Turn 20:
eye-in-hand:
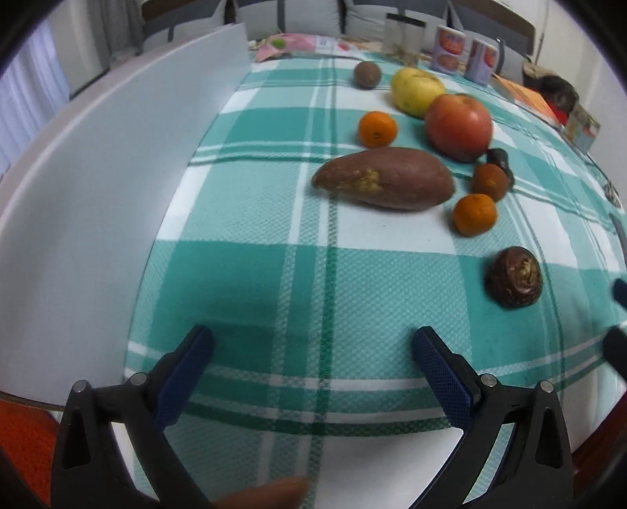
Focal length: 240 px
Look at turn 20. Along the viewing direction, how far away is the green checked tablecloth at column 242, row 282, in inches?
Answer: 5.0in.
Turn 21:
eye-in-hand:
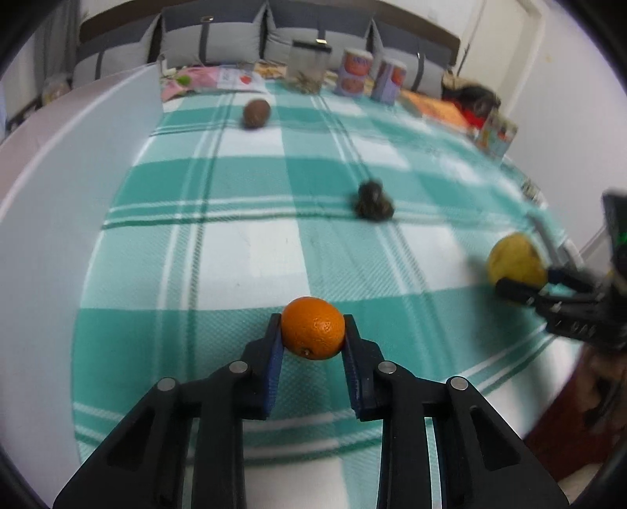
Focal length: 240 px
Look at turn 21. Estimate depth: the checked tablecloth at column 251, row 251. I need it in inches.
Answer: 6.9in.
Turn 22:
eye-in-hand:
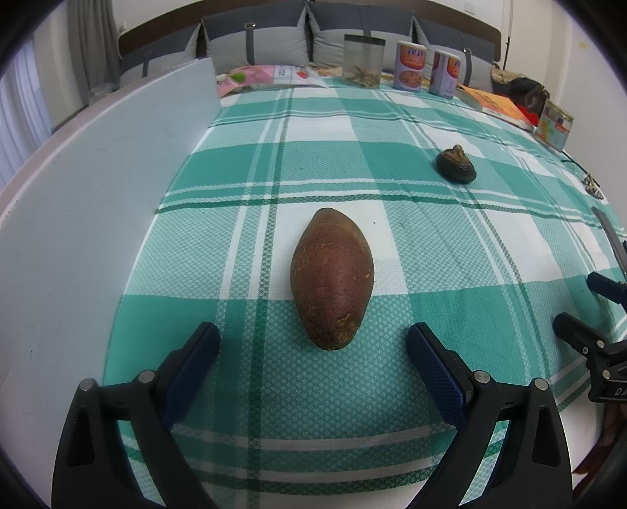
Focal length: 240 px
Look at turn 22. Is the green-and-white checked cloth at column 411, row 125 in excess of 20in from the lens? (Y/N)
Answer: N.
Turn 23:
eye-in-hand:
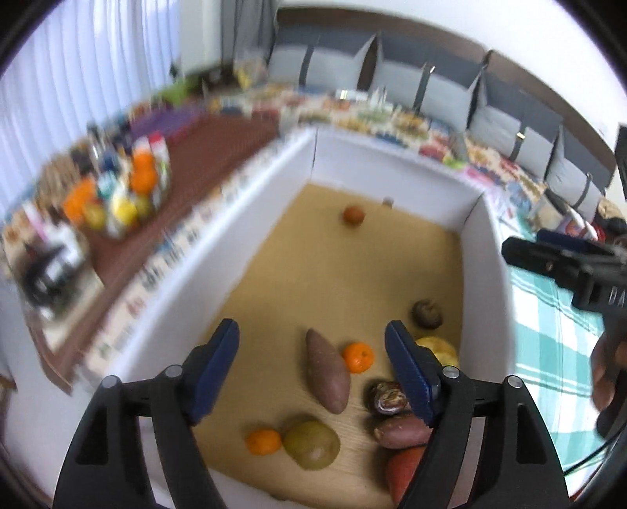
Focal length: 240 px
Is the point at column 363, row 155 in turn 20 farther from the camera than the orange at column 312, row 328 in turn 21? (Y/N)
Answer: Y.
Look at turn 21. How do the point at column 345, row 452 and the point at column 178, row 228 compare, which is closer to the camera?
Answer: The point at column 345, row 452.
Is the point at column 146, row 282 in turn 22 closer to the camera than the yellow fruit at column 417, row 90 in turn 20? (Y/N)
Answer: Y.
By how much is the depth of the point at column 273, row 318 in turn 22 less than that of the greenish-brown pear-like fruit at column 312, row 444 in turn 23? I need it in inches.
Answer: 1.4in.
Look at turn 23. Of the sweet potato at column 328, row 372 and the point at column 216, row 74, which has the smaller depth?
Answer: The sweet potato at column 328, row 372.
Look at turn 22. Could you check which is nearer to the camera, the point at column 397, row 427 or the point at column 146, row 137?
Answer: The point at column 397, row 427.
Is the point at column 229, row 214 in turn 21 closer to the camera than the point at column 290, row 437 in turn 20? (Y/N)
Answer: N.
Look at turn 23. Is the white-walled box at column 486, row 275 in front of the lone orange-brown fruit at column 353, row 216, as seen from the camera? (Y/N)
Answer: Y.
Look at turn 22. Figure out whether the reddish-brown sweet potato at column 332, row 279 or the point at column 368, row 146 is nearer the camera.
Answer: The reddish-brown sweet potato at column 332, row 279.
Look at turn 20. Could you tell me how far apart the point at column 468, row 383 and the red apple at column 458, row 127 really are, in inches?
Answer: 7.3in.
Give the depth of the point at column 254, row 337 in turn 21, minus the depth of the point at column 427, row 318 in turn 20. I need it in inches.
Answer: 1.0in.
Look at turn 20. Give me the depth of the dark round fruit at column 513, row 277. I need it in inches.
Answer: 4.0in.
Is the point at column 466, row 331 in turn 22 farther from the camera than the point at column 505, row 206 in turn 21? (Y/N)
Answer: N.
